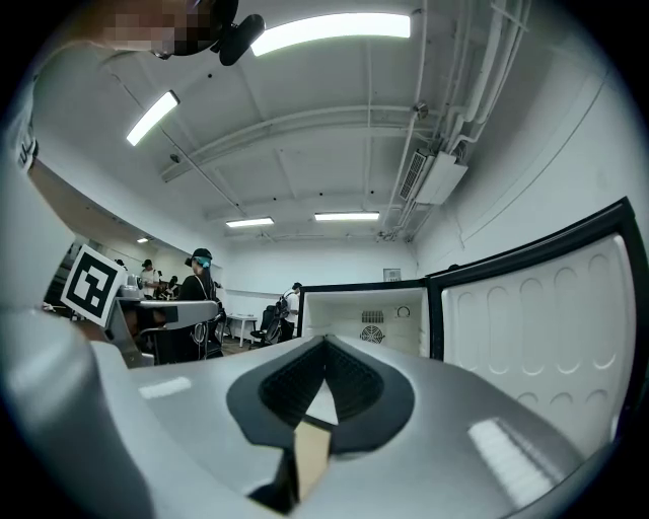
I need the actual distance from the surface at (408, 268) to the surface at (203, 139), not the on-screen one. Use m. 5.28 m
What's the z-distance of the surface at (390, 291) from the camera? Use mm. 382 mm
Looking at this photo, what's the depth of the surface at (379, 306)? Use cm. 56 cm
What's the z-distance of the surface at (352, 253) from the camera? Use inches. 161 in
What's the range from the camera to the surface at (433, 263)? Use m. 2.92 m
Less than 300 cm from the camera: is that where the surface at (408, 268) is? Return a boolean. False
